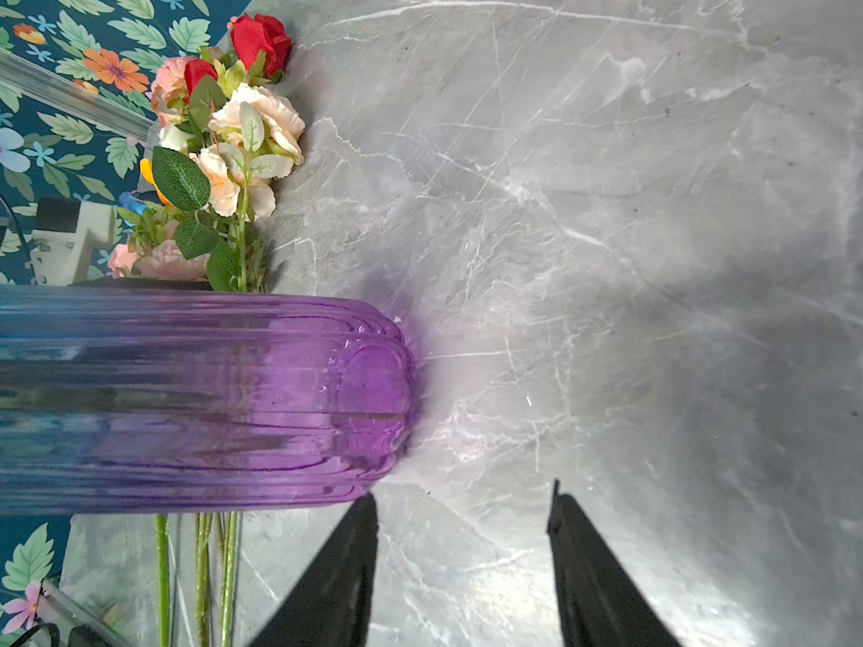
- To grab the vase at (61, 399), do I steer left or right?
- Left.
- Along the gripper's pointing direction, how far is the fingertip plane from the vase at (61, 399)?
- 2.3 in.
